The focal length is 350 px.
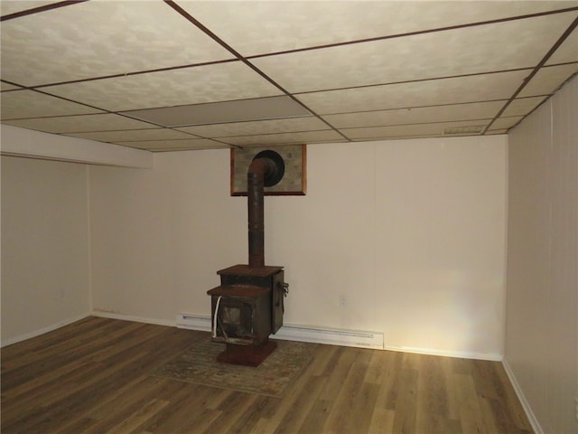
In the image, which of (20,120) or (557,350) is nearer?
(557,350)

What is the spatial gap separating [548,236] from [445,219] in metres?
1.40

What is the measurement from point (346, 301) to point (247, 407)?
165cm

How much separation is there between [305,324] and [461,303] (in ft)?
5.61

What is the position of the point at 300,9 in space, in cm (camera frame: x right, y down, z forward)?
(4, -68, 117)

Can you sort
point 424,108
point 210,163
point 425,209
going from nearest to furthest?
1. point 424,108
2. point 425,209
3. point 210,163

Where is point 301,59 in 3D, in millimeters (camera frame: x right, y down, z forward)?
(55, -706, 1590)

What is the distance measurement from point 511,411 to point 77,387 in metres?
3.62

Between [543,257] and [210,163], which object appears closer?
[543,257]

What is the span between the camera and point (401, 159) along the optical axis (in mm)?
3785

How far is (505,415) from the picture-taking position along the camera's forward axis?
268 cm

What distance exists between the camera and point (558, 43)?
1.45m

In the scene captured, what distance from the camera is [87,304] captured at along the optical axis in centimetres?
513

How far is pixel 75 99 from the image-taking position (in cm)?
223

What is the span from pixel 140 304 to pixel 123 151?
2110mm

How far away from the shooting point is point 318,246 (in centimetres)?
410

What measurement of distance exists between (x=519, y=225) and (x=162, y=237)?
4.04 meters

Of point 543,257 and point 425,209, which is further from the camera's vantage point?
point 425,209

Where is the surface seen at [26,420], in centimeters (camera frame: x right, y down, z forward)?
(-198, 153, 267)

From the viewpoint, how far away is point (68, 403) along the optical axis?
9.52 ft

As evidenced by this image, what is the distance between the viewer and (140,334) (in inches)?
174

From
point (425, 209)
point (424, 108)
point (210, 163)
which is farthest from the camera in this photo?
point (210, 163)

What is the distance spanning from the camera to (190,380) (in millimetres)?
3256
